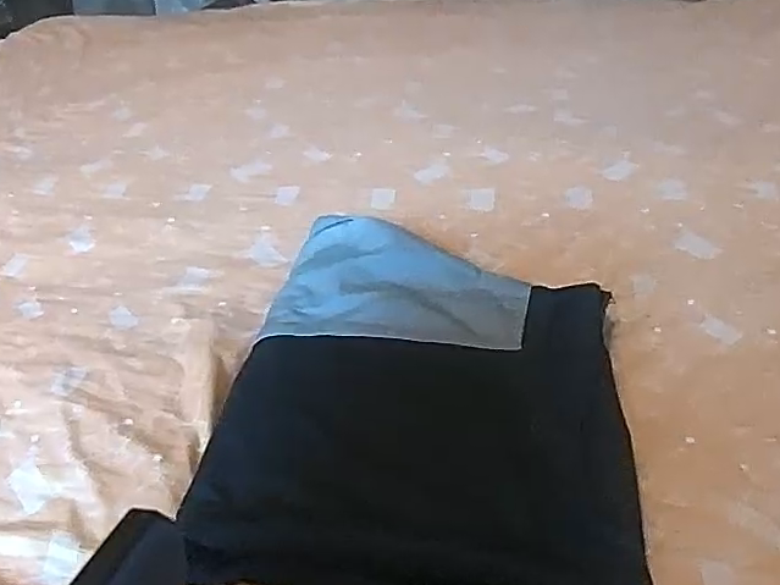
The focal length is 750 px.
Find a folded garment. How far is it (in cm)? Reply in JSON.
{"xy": [413, 467], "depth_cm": 43.0}
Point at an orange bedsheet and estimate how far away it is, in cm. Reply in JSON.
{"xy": [754, 222], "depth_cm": 69.8}
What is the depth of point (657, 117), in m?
0.89
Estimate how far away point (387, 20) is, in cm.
122.2
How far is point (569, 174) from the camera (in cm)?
78.1
